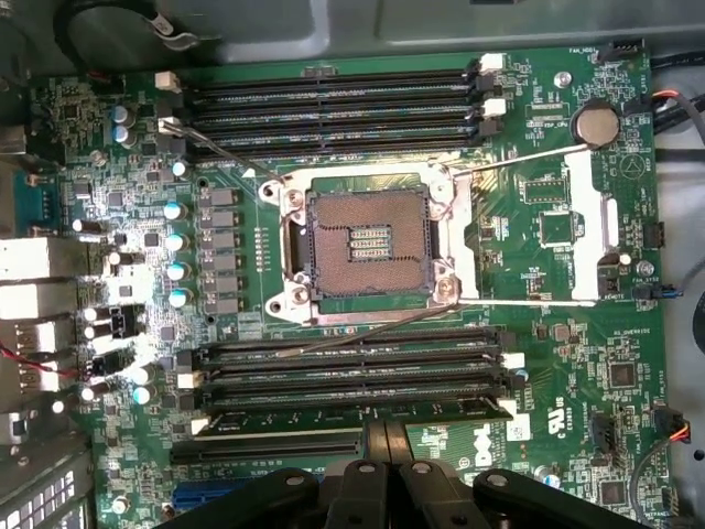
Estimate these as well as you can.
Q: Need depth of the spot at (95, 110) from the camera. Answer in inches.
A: About 8.4 inches.
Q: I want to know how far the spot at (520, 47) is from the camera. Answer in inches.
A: About 8.3 inches.
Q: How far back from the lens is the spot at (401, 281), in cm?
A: About 21.1 centimeters.
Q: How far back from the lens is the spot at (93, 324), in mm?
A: About 212 millimeters.
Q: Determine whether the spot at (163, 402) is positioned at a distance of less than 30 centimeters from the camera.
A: Yes.
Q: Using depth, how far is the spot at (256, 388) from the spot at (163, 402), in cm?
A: About 4.7 centimeters.
